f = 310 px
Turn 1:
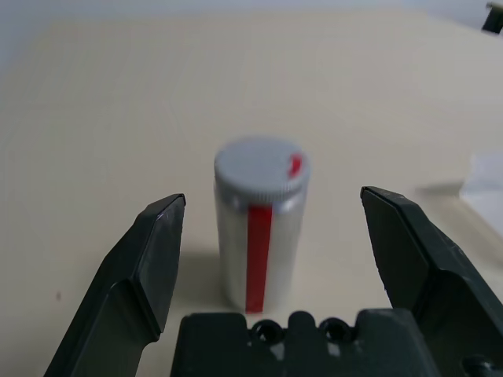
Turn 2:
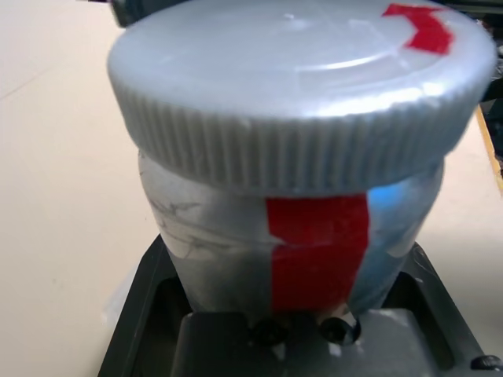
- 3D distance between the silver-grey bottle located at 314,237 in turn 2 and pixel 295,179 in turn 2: 1.2 cm
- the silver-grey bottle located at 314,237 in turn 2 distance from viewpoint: 5.6 cm
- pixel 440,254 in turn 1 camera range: 7.8 cm
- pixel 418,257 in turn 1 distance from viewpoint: 8.1 cm
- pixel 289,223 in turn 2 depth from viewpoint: 5.5 cm
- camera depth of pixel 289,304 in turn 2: 6.4 cm
